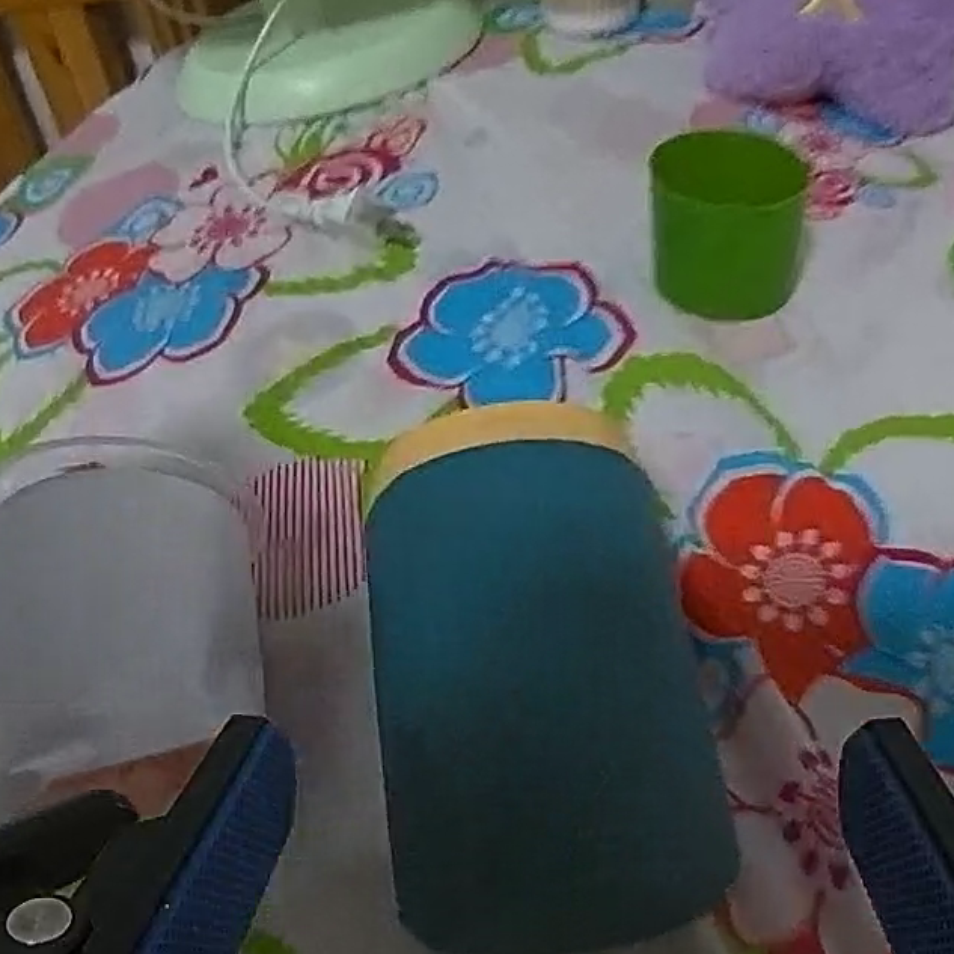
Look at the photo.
If a robot misplaced the frosted cup @ column 106, row 626 onto the teal cup @ column 543, row 686's location, which direction in the image fixes it, left or right?

left

If someone named the wrong side of the small green cup @ column 724, row 226 for the teal cup @ column 543, row 686 from the camera's view, which side would the error say: right or left?

right

Which side of the frosted cup @ column 106, row 626, right or left from the camera's view, is nearer to the small green cup @ column 724, row 226 for a hand to reach in?

right

Pulling a blind down over this picture from the top, which disappears first: the small green cup @ column 724, row 226 or the frosted cup @ column 106, row 626?

the small green cup

